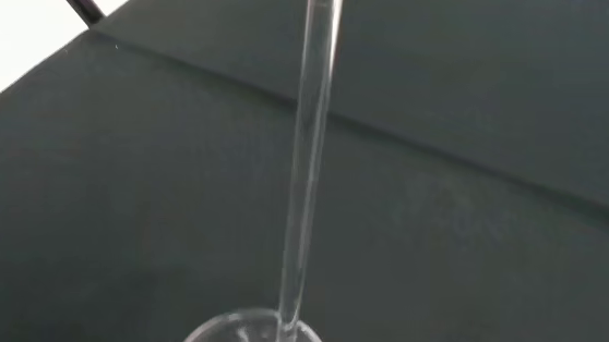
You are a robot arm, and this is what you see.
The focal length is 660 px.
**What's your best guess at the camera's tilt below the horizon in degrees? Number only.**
45

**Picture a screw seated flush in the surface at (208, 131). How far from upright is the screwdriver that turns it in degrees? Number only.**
0

